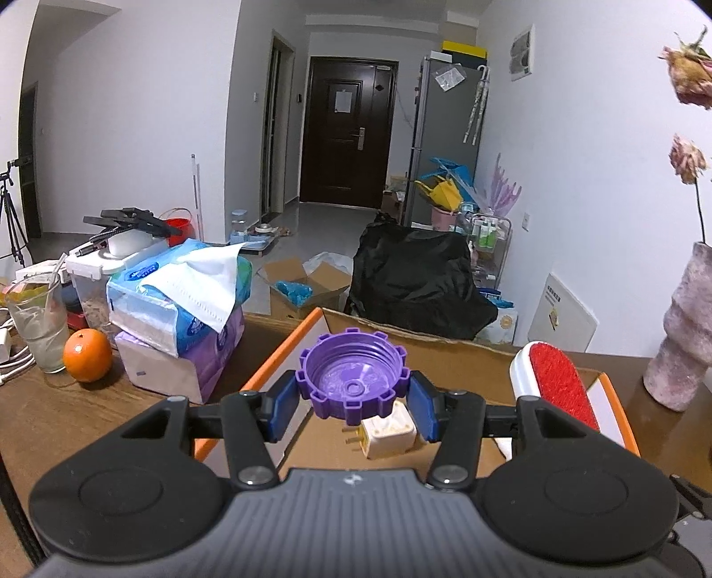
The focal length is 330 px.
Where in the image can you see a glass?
[38, 320]

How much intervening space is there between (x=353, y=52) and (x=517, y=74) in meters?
2.807

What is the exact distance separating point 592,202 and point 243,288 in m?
1.189

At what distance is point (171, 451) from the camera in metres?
0.061

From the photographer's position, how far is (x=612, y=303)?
808mm

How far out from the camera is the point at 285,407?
11.5 cm

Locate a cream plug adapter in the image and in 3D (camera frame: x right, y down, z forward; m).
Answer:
(387, 438), at (0.027, 0.115, 0.252)

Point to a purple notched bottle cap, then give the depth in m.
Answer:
(354, 378), 0.151 m

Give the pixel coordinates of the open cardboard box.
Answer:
(463, 356)

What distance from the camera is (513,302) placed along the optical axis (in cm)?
158.9

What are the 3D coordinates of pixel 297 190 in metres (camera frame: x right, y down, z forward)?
(-0.784, -1.462, 4.406)

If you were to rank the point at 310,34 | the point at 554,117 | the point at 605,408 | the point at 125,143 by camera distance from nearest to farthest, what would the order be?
the point at 605,408 → the point at 554,117 → the point at 125,143 → the point at 310,34

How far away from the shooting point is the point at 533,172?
4.725 feet

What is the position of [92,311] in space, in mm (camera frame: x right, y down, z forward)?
(-321, 18, 314)

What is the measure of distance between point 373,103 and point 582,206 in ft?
11.674

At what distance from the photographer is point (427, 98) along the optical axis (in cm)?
230.1

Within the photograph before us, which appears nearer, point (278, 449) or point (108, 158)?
point (278, 449)

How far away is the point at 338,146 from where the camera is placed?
4067mm

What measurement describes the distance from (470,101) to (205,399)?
9.244 feet

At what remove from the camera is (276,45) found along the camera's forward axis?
8.692ft
